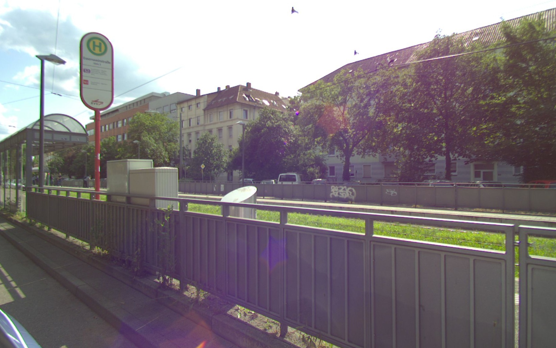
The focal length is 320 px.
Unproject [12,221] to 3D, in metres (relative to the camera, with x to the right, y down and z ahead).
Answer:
(-7.78, 1.34, 9.11)

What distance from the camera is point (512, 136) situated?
65.6 feet

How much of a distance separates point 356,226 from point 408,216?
2244mm

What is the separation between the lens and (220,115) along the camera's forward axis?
63123 mm

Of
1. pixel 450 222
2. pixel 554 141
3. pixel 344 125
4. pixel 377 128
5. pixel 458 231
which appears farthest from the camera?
pixel 344 125

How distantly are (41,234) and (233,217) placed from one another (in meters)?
6.13

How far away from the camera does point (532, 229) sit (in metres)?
8.56

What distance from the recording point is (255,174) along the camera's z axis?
1506 inches

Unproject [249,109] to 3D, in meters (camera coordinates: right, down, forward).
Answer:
(-5.58, -12.24, 61.76)

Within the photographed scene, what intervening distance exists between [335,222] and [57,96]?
47.8 ft

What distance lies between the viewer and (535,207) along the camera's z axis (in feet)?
34.3

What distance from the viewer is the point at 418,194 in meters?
12.8

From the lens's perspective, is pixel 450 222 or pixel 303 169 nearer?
pixel 450 222

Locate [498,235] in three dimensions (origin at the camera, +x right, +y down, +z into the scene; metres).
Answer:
(5.36, 1.46, 7.93)

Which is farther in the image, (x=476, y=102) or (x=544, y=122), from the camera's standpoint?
(x=476, y=102)

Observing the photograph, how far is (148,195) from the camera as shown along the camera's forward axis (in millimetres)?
3888

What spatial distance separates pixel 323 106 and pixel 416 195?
610 inches

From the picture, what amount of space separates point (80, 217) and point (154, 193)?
8.94 feet

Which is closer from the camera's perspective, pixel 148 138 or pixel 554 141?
pixel 554 141

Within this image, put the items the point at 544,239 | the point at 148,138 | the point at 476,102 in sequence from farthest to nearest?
the point at 148,138 → the point at 476,102 → the point at 544,239

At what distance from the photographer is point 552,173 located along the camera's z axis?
19409 millimetres

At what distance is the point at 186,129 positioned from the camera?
228 ft

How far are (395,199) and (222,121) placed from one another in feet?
171
